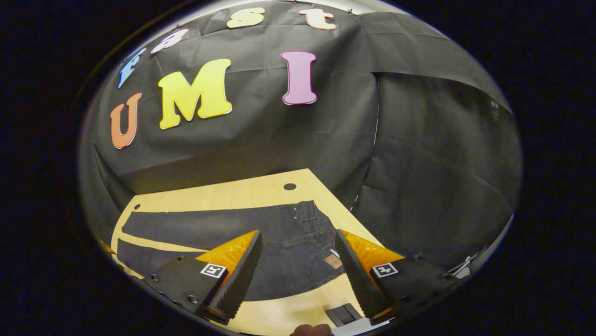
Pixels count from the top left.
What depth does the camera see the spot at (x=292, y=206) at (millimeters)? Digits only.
469
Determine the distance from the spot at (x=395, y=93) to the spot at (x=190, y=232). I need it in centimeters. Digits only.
105.1
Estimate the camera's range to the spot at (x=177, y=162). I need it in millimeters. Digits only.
488
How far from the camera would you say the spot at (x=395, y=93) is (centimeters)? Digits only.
52.0
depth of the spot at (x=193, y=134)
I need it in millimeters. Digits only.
461
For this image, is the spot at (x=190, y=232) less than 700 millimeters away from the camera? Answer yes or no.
yes
